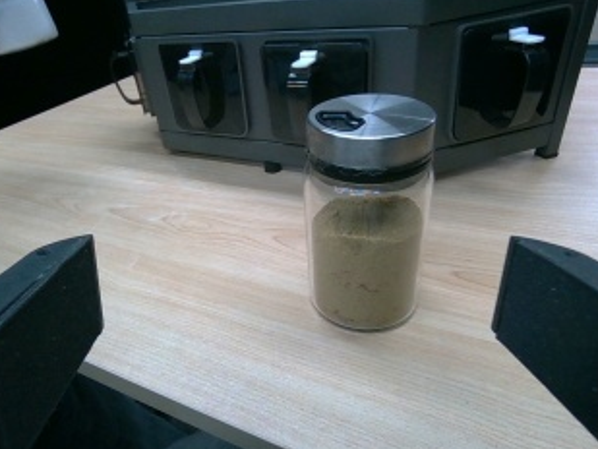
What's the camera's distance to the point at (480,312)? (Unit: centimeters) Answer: 22.1 cm
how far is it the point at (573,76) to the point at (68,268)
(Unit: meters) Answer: 0.364 m
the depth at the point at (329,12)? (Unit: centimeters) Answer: 28.2 cm
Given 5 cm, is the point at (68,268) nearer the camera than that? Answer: no
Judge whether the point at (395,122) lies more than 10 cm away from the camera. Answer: yes
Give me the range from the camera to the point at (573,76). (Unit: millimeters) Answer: 323 mm
